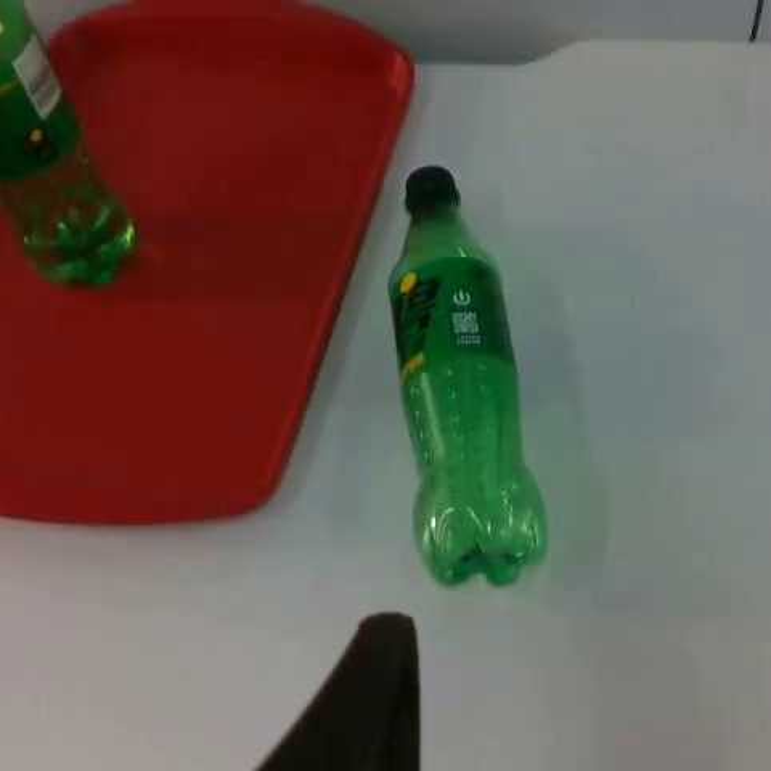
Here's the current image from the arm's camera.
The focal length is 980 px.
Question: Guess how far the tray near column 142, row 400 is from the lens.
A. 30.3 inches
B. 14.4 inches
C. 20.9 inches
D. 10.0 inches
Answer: C

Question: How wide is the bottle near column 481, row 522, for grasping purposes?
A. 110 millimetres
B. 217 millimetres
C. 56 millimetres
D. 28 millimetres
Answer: C

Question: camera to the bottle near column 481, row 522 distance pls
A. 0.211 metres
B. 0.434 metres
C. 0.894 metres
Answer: B

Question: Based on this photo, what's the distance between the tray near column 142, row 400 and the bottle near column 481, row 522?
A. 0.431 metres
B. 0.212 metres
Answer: B

